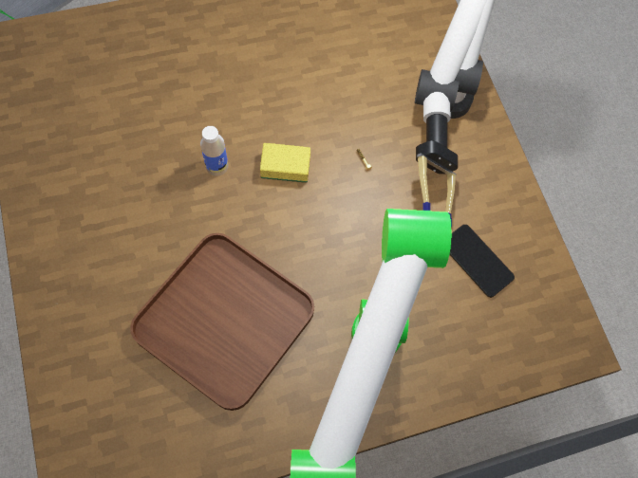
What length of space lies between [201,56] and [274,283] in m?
0.56

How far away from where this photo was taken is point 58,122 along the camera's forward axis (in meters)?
1.47

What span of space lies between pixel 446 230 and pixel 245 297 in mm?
561

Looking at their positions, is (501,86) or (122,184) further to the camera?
(501,86)

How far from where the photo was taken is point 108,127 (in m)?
1.47

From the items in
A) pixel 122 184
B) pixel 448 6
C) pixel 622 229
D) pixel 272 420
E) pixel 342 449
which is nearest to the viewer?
pixel 342 449

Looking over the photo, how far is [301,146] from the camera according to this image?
1.43m

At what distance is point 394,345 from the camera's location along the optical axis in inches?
35.02

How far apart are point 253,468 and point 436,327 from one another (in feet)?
1.42

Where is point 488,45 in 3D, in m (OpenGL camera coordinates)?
(0.587, 0.669, -2.342)

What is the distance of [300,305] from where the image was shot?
4.370 ft

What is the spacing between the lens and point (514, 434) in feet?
6.07

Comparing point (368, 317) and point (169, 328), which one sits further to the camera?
point (169, 328)

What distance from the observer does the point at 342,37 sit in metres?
1.58

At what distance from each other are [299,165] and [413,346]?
43.3cm

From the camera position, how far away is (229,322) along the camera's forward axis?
1.31 m

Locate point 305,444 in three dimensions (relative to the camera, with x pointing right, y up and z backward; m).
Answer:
(-0.025, -0.373, -1.238)
